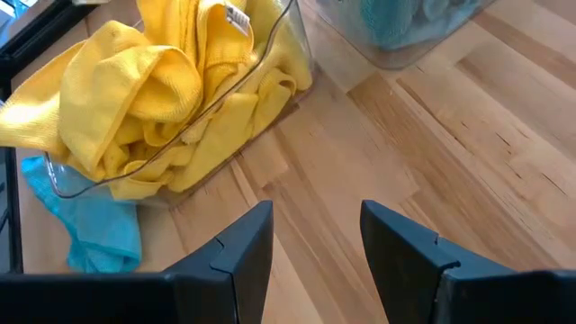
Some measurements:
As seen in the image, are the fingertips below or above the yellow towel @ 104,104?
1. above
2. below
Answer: 2. below
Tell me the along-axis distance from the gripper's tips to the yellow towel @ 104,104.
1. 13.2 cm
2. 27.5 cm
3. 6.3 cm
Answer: 1. 13.2 cm
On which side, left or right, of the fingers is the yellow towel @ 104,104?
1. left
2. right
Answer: 1. left
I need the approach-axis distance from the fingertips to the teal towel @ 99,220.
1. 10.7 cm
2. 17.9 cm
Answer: 2. 17.9 cm
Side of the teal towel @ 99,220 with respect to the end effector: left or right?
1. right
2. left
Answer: 2. left
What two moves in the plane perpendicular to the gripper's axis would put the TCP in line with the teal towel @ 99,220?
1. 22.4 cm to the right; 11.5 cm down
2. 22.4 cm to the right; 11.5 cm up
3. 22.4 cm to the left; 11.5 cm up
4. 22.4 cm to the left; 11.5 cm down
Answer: 4. 22.4 cm to the left; 11.5 cm down
